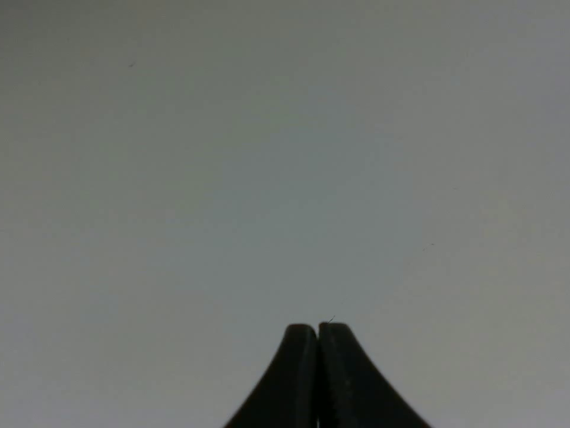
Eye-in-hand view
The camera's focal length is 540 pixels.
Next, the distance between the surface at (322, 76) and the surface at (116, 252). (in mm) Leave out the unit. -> 170
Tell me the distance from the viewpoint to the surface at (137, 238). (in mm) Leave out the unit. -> 336
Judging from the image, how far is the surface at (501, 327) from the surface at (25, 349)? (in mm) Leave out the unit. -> 284
